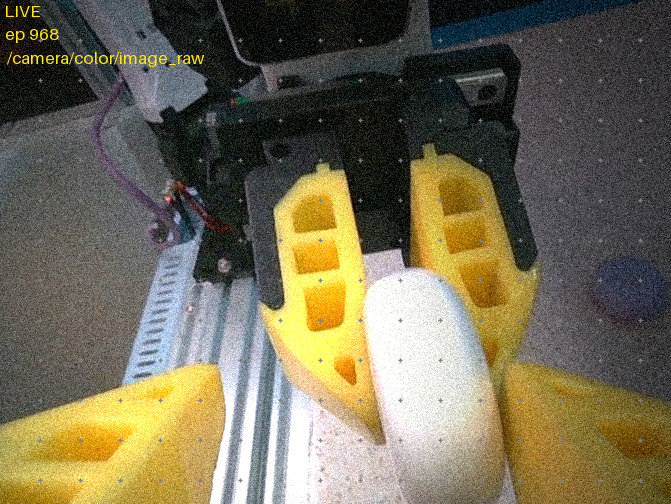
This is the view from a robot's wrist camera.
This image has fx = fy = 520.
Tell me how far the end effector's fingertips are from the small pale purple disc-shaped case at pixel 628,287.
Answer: From the end effector fingertips to the small pale purple disc-shaped case at pixel 628,287 it is 33.9cm.
